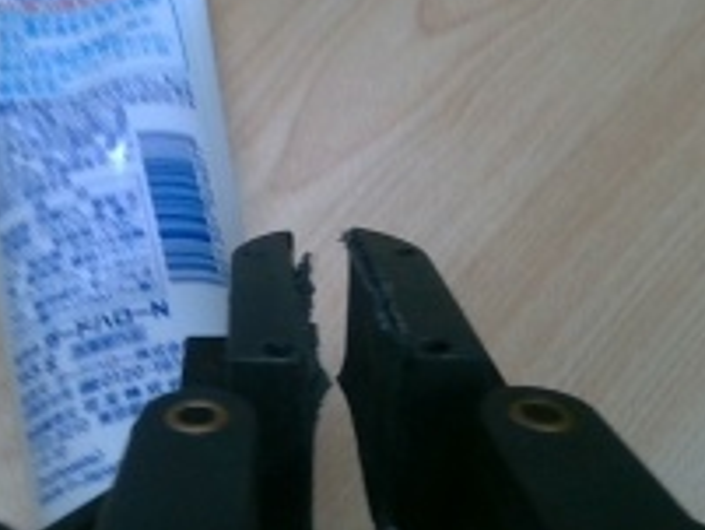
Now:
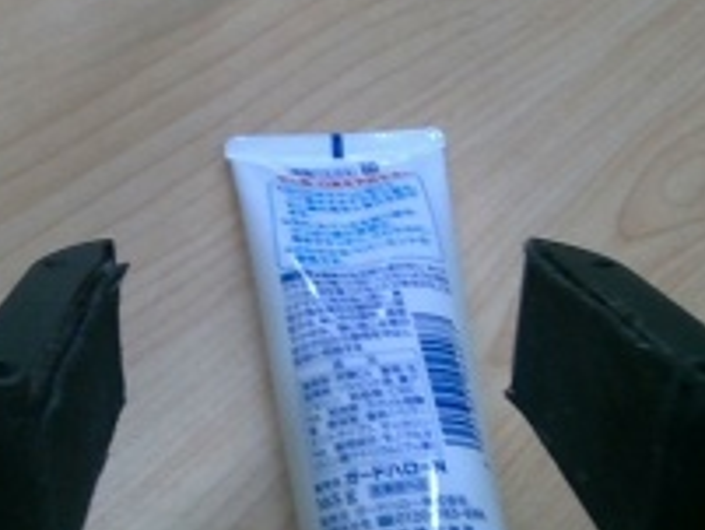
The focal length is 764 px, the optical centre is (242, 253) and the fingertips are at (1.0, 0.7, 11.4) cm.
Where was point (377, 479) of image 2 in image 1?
[81, 336]
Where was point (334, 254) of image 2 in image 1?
[52, 81]
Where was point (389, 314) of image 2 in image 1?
[108, 139]
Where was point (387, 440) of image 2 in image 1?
[95, 287]
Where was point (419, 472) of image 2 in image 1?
[133, 319]
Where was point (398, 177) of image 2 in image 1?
out of view
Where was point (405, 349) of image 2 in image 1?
[124, 176]
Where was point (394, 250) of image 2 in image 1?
[124, 66]
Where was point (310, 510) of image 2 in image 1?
[13, 390]
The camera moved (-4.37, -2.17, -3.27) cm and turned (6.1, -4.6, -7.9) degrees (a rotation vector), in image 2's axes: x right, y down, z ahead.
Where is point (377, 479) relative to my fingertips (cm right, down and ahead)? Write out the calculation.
Match in image 1: (81, 336)
Lens distortion: small
With the camera's turn undone = (81, 336) rotated by (-6.1, 4.6, 7.9) degrees = (127, 399)
Disparity in x = 127 - 377 = -250 px
Pixels from centre = 127 - 242 = -115 px
Depth = (focal length * move right - pixels from centre * move ahead) / disparity = (764 * (-4.37) - (-115) * (-3.27)) / (-250) = (-3338.68 - 376.05) / (-250) = -3714.73 / (-250) = 14.9 cm
Right of the camera = (x - centre x) * depth / focal length = (377 - 242) * 14.9 / 764 = 2.6 cm
Down from the camera = (y - centre y) * depth / focal length = (479 - 253) * 14.9 / 764 = 4.4 cm
From the fingertips = (right, down, depth) - fingertips = (2.6, 4.4, 14.9) - (1.0, 0.7, 11.4) = (1.6, 3.7, 3.5) cm
Would closing now pinch that exact spot? no
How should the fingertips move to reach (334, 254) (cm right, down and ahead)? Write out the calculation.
Match in image 1: (52, 81)
Lens distortion: small
With the camera's turn undone = (52, 81) rotated by (-6.1, 4.6, 7.9) degrees = (138, 147)
Disparity in x = 138 - 334 = -196 px
Pixels from centre = 138 - 242 = -104 px
Depth = (focal length * move right - pixels from centre * move ahead) / disparity = (764 * (-4.37) - (-104) * (-3.27)) / (-196) = (-3338.68 - 340.08) / (-196) = -3678.76 / (-196) = 18.8 cm
Right of the camera = (x - centre x) * depth / focal length = (334 - 242) * 18.8 / 764 = 2.3 cm
Down from the camera = (y - centre y) * depth / focal length = (254 - 253) * 18.8 / 764 = 0.0 cm
From the fingertips = (right, down, depth) - fingertips = (2.3, 0.0, 18.8) - (1.0, 0.7, 11.4) = (1.3, -0.7, 7.4) cm
Would closing now pinch that exact spot? no
